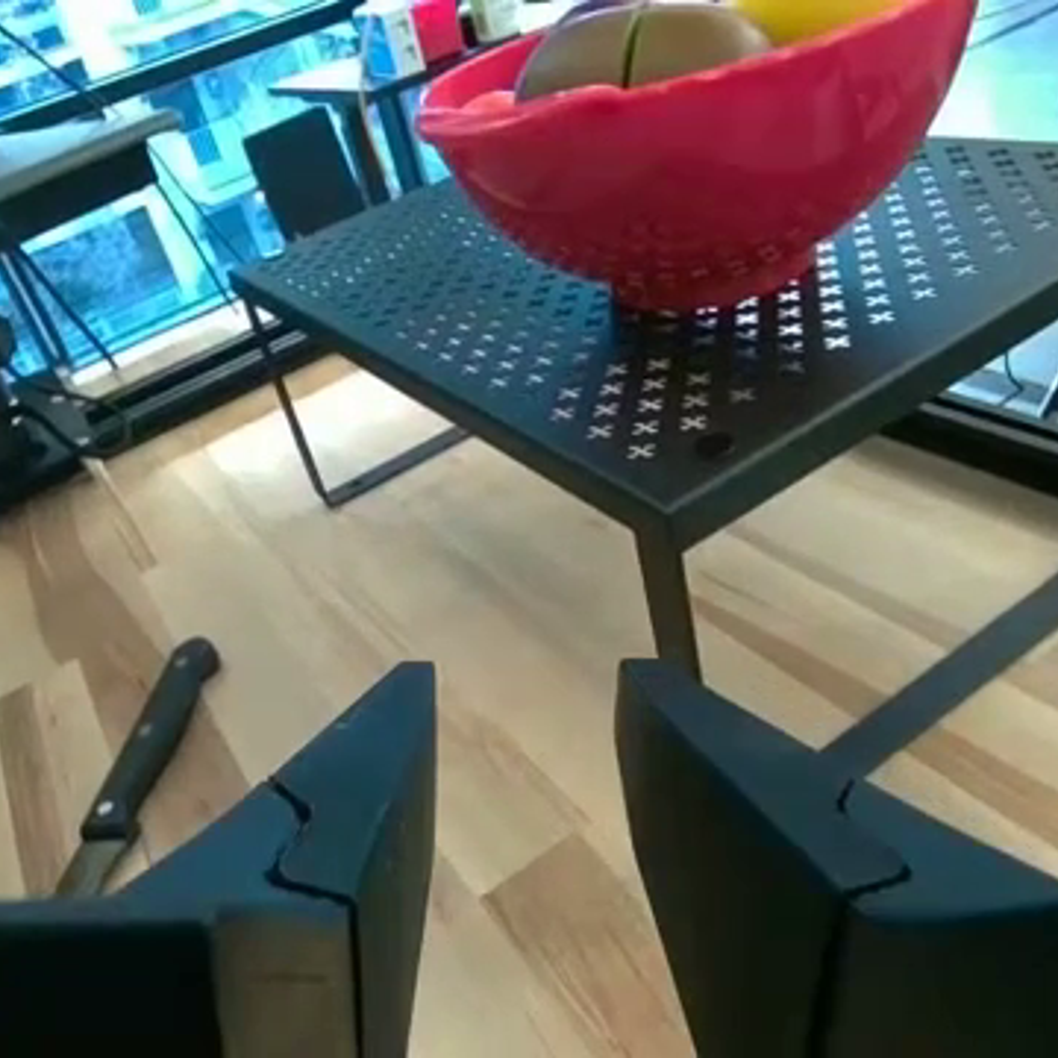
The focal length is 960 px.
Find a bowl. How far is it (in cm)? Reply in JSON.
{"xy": [727, 148], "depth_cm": 21.6}
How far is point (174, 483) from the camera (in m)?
0.602
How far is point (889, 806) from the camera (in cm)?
6.9
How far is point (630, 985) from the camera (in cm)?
26.1
